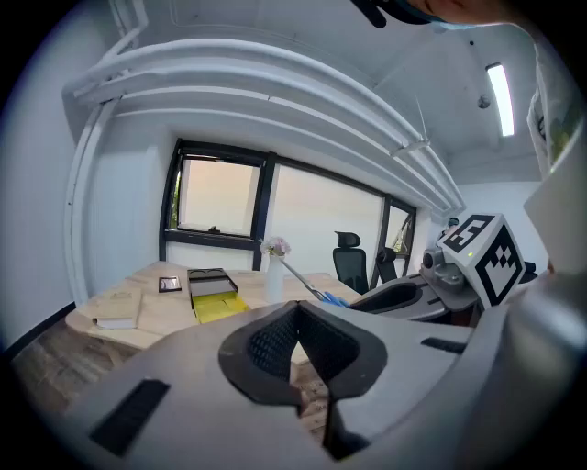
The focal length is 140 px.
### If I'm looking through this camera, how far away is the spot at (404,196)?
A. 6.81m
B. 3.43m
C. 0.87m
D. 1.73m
D

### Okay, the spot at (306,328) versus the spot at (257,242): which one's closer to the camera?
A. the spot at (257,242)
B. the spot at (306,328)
B

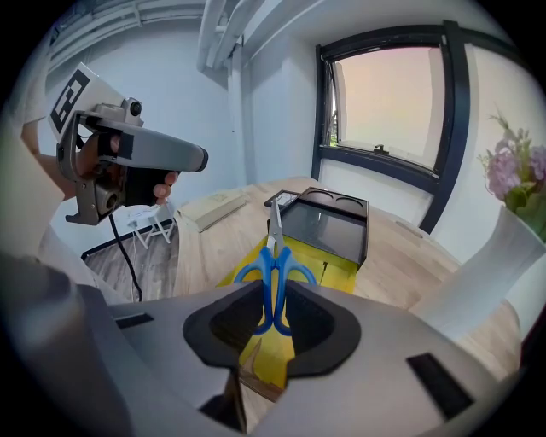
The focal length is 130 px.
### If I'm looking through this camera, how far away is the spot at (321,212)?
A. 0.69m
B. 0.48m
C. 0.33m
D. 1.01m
C

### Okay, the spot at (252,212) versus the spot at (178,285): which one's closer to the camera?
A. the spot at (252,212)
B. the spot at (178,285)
B

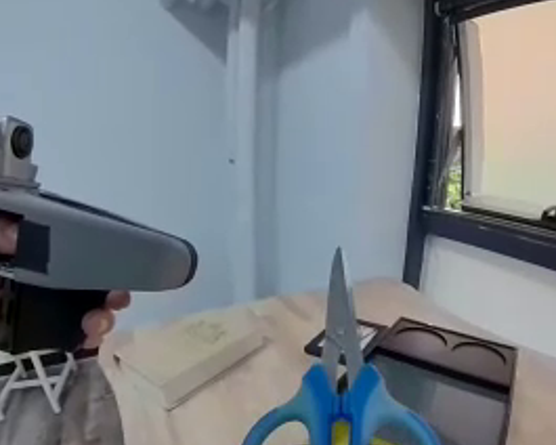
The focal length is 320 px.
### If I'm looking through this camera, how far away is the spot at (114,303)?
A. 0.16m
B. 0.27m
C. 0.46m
A

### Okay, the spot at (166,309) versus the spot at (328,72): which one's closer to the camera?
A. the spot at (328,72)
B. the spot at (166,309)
A

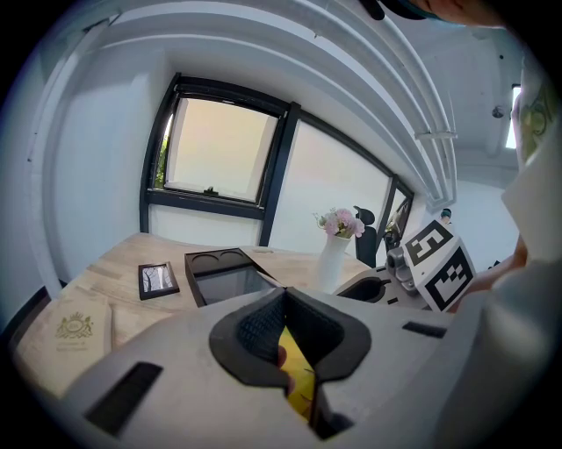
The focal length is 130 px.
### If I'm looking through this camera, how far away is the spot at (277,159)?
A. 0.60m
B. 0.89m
B

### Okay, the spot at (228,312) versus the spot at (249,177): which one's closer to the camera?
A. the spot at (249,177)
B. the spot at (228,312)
B

